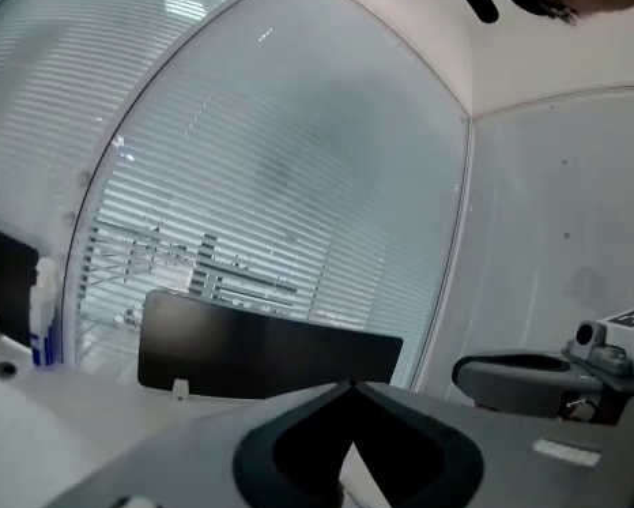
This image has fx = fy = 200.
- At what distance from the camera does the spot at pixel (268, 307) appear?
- approximately 0.512 m
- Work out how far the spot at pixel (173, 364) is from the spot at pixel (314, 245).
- approximately 0.444 m
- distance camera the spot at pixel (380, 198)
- approximately 0.637 m
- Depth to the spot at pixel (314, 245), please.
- approximately 0.555 m
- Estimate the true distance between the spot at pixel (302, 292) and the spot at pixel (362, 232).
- approximately 0.253 m
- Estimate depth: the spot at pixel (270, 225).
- approximately 0.508 m
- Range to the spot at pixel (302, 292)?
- approximately 0.546 m
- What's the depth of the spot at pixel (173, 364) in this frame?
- approximately 0.379 m
